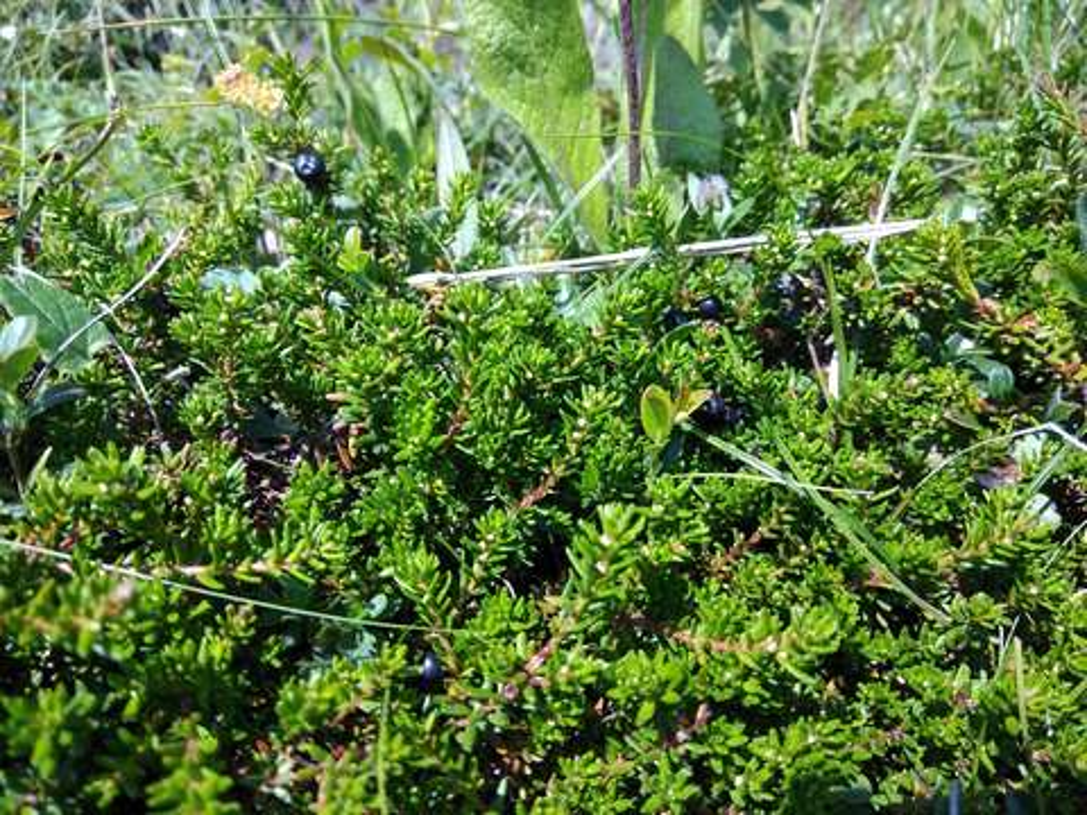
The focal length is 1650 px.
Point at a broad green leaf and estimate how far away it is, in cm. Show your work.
Pixel: (682, 112)
Edge pixels: (666, 35), (696, 168)
Size in pixels = √((696 - 666)² + (168 - 35)²) = 136 px
Physical size ≈ 3.9 cm
Depth = focal length · physical size / size in pixels = 1650 · 3.9 / 136 = 47.3 cm
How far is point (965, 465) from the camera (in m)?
0.377
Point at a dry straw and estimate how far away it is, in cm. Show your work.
Pixel: (648, 252)
Edge pixels: (408, 284), (920, 225)
Size in pixels = √((920 - 408)² + (284 - 225)²) = 515 px
Physical size ≈ 12.9 cm
Depth = focal length · physical size / size in pixels = 1650 · 12.9 / 515 = 41.3 cm
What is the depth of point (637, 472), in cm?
36.4
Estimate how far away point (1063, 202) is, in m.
0.430
